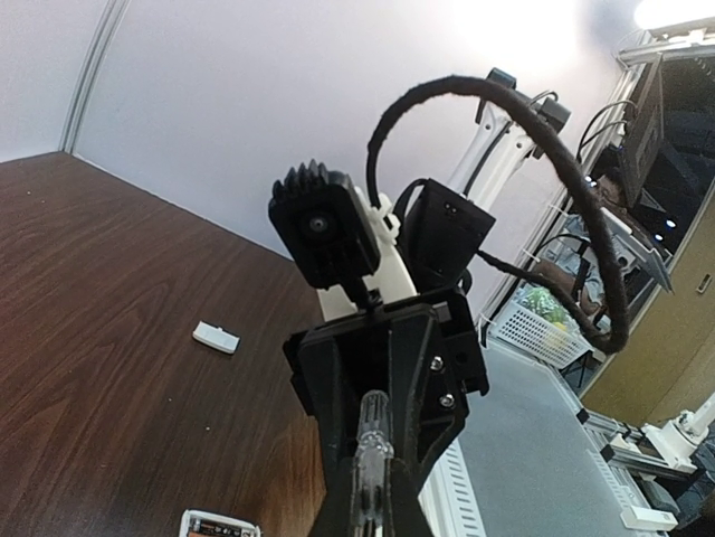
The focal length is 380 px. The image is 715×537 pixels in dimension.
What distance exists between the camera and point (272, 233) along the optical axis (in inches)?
28.82

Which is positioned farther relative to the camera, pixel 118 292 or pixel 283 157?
pixel 283 157

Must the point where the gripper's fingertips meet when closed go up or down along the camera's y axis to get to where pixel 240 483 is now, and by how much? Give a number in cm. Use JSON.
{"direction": "down", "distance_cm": 10.5}

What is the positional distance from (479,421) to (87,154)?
930 mm

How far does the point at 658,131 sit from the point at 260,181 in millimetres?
872

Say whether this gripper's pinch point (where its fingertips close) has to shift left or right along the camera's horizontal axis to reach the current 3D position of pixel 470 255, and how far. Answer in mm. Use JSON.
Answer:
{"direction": "right", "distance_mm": 68}

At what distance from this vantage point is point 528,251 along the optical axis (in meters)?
0.75

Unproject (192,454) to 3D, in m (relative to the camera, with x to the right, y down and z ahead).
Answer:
(-0.137, 0.137, 0.252)

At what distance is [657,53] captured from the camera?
46.8 cm

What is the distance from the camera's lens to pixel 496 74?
31.7 cm

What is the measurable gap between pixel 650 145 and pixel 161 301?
94.5cm

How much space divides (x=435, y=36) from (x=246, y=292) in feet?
1.84

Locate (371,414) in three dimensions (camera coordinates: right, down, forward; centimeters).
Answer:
(0.1, 4.5, 12.0)

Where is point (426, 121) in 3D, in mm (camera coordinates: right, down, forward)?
(112, -297, 662)

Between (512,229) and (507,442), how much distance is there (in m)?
0.43

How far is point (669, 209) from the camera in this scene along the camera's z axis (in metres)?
3.29

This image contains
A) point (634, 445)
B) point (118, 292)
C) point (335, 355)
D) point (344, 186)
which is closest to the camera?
point (344, 186)

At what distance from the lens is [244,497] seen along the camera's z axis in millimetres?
243

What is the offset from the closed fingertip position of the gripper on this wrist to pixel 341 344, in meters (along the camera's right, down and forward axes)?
(-0.013, -0.022, 0.085)

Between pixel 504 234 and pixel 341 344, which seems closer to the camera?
pixel 341 344

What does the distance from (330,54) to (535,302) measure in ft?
2.48

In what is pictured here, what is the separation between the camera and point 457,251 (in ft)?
0.79

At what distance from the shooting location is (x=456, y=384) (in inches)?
6.83

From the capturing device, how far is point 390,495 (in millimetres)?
73

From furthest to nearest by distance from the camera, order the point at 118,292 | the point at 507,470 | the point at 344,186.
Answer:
the point at 507,470 → the point at 118,292 → the point at 344,186

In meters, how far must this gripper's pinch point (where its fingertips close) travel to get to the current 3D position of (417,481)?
0.03

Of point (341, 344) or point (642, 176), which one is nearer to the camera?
point (341, 344)
